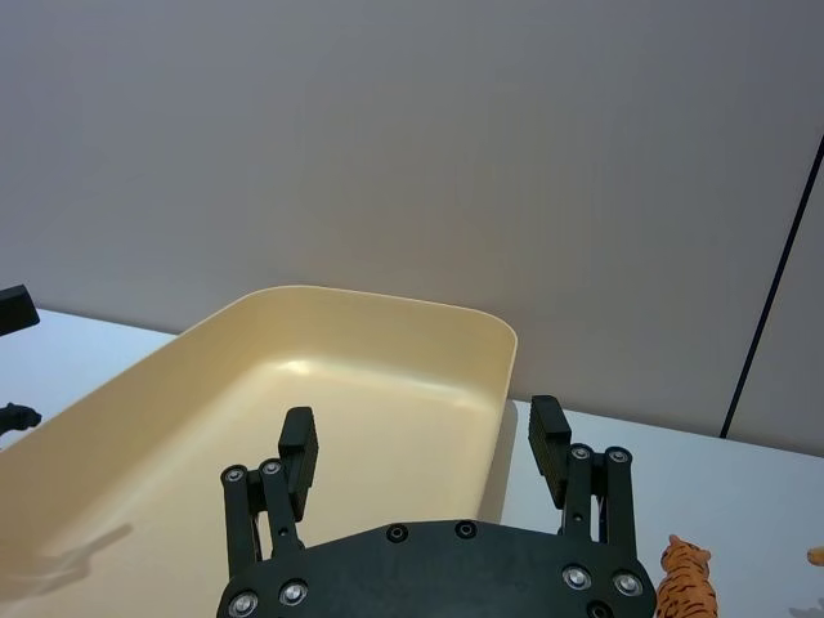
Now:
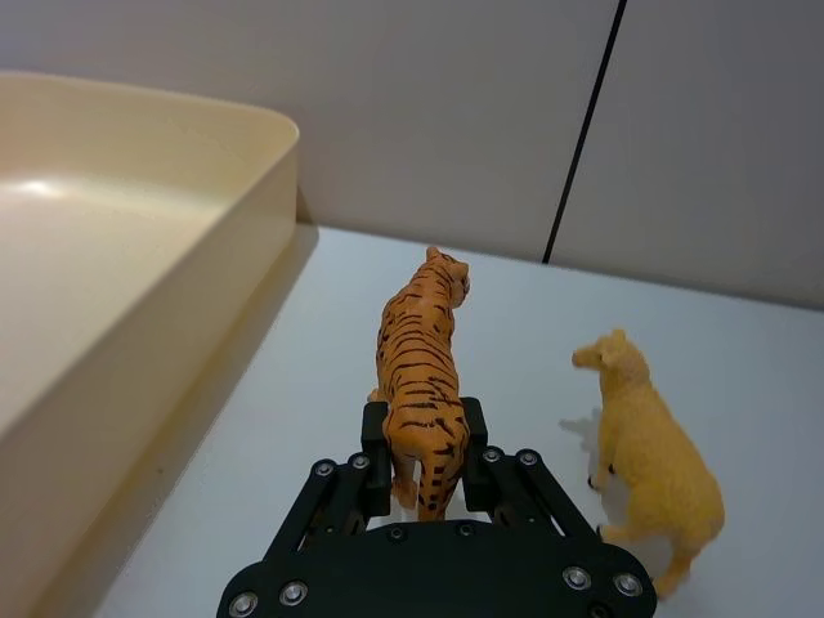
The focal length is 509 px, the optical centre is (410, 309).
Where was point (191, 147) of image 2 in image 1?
[416, 336]
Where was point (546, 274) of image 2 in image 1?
[731, 449]
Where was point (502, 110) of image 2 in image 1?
[687, 314]
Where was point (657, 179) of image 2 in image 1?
out of view
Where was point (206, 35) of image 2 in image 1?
[441, 259]
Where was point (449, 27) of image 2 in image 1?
[643, 256]
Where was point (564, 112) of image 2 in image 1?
[744, 317]
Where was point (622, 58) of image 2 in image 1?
[797, 278]
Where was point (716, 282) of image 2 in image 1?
out of view
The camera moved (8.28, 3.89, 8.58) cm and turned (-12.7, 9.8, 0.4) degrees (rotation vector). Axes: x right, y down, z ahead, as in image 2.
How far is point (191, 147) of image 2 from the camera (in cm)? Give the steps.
Same point in image 1: (416, 336)
Lens distortion: small
Corrected for the turn = (416, 336) rotated by (12.7, -9.8, -0.4) degrees = (327, 222)
Disparity in x = 327 - 191 = 136 px
Pixels from centre = 327 - 410 = -83 px
Depth = (focal length * move right - pixels from centre * move ahead) / disparity = (509 * 8.28 - (-83) * 8.58) / 136 = (4214.52 - (-712.14)) / 136 = 4926.66 / 136 = 36.2 cm
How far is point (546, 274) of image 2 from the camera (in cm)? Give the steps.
Same point in image 1: (731, 449)
Lens distortion: small
Corrected for the turn = (731, 449) rotated by (12.7, -9.8, -0.4) degrees = (613, 324)
Disparity in x = 613 - 546 = 67 px
Pixels from centre = 613 - 410 = 203 px
Depth = (focal length * move right - pixels from centre * move ahead) / disparity = (509 * 8.28 - 203 * 8.58) / 67 = (4214.52 - 1741.74) / 67 = 2472.78 / 67 = 36.9 cm
